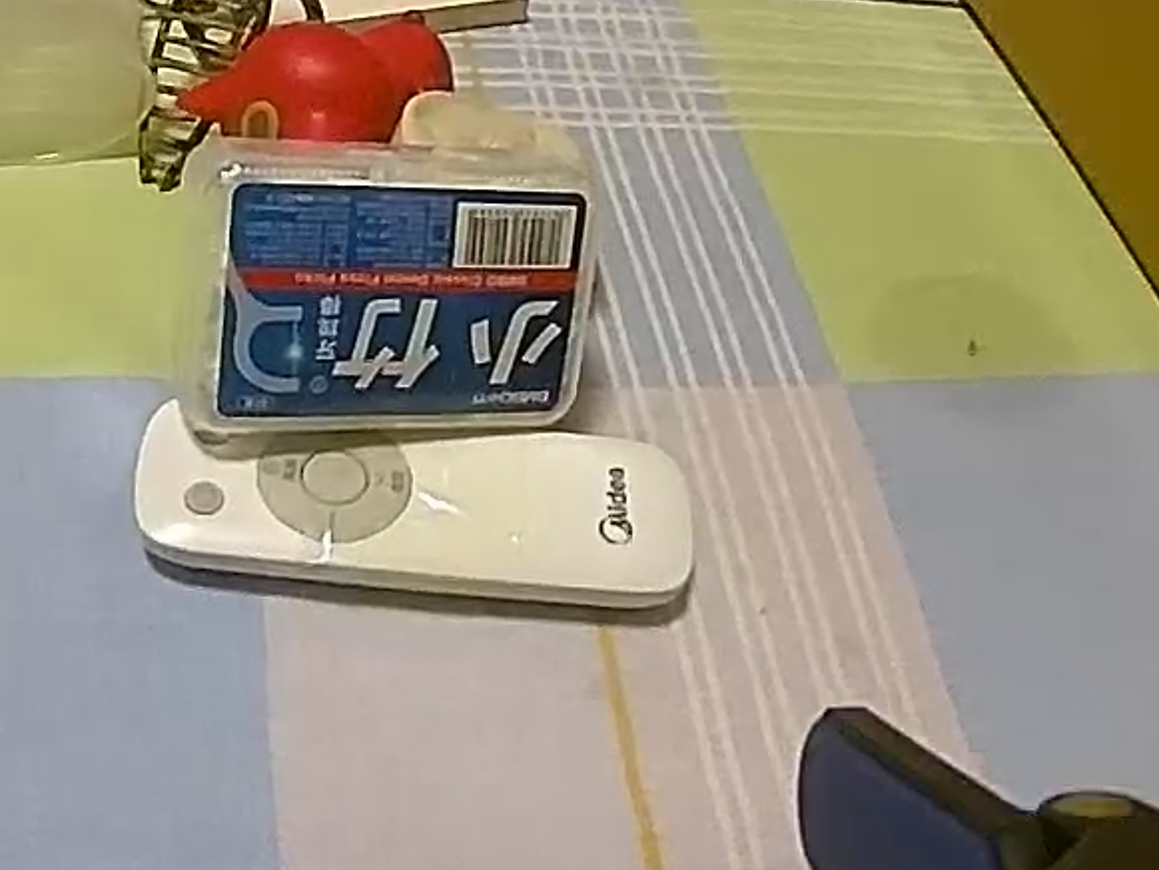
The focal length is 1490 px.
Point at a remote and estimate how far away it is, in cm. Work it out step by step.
Location: (417, 521)
Opposite edges: (133, 487), (692, 530)
Span in pixels = √((692 - 133)² + (530 - 487)²) = 561 px
True span ≈ 11.8 cm
Depth = focal length × true span / span in pixels = 1490 × 11.8 / 561 = 31.3 cm
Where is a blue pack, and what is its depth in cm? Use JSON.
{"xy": [391, 300], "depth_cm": 30.1}
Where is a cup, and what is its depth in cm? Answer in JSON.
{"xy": [40, 72], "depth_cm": 37.8}
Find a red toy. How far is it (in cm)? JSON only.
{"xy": [328, 80], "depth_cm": 35.9}
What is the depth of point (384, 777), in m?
0.280
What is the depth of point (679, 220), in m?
0.396
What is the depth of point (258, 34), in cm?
36.9
